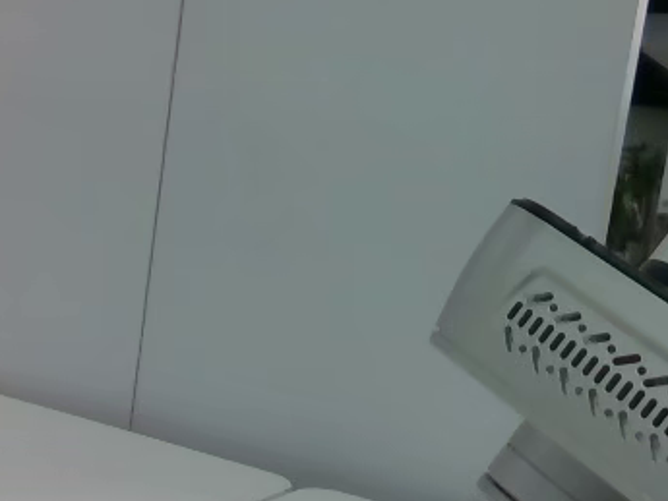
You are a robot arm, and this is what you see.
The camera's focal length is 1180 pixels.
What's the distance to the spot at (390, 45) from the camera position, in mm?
935 mm from the camera.
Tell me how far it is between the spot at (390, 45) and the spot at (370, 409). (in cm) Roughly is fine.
Around 29 cm.
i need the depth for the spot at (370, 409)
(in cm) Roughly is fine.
Its depth is about 96 cm.
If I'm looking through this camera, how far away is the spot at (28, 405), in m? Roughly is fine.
The depth is 1.07 m.
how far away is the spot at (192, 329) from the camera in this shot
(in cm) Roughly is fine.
About 102 cm from the camera.
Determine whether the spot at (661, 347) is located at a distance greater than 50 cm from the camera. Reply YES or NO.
NO
